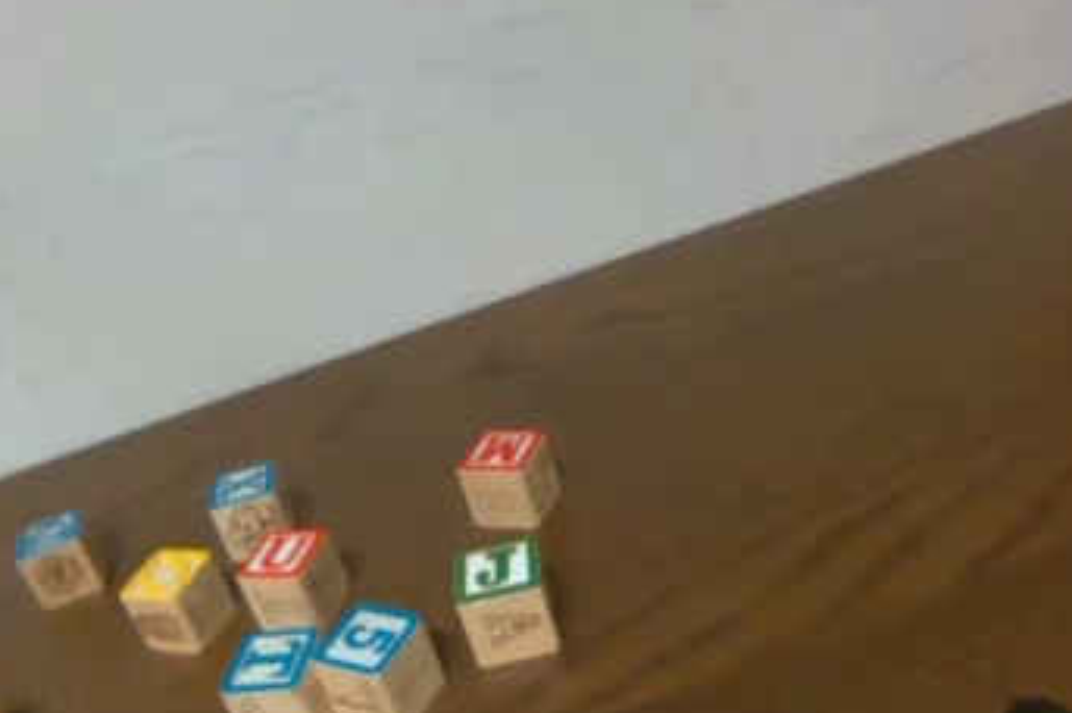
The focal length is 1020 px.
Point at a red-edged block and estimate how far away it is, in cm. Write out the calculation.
Position in the image: (295, 573)
Edges: (239, 580), (345, 580)
Size in the image = 345 - 239 = 106 px
Real size ≈ 4.2 cm
Depth = focal length × real size / size in the image = 1020 × 4.2 / 106 = 40.4 cm
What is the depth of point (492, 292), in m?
0.634
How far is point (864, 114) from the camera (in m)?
0.629
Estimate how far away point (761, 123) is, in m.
0.619
